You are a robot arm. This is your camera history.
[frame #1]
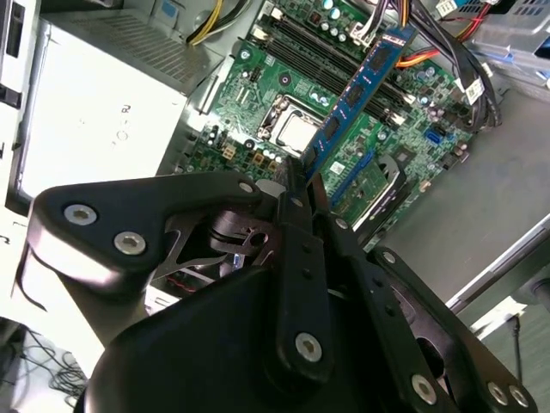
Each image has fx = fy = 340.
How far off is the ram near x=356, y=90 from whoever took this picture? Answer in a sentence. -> From the viewpoint of this photo, the ram near x=356, y=90 is 14.5 centimetres away.
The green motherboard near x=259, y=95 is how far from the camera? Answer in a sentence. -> From the look of it, the green motherboard near x=259, y=95 is 32.9 centimetres from the camera.
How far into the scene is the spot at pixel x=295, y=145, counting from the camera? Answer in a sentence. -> The spot at pixel x=295, y=145 appears at a camera distance of 34.9 centimetres.
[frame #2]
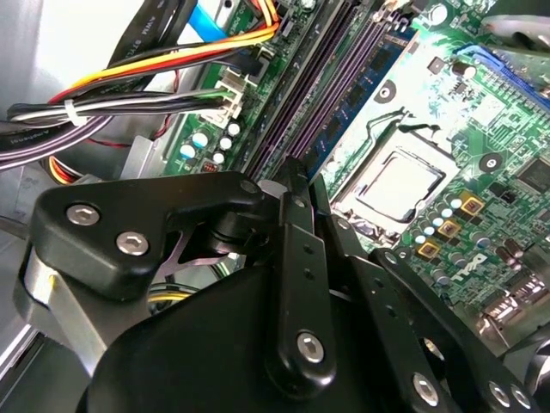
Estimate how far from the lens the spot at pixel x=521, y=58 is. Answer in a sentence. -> From the viewpoint of this photo, the spot at pixel x=521, y=58 is 12.7 centimetres away.
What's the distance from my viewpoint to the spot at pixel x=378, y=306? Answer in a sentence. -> From the viewpoint of this photo, the spot at pixel x=378, y=306 is 8.3 centimetres away.
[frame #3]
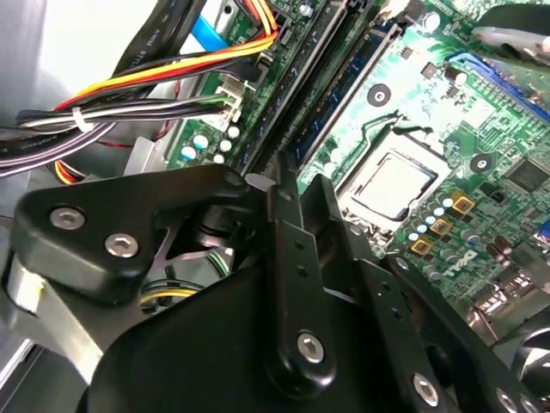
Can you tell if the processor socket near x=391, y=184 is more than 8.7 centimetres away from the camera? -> Yes.
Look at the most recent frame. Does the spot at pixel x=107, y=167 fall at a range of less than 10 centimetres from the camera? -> No.
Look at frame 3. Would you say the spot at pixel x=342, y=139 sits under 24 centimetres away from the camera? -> Yes.
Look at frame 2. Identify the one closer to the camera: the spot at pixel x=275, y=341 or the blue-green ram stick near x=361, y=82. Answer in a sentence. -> Out of the spot at pixel x=275, y=341 and the blue-green ram stick near x=361, y=82, closest to the camera is the spot at pixel x=275, y=341.
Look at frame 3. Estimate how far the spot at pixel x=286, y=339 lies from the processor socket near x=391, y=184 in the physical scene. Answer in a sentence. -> The distance of the processor socket near x=391, y=184 from the spot at pixel x=286, y=339 is about 15.3 centimetres.
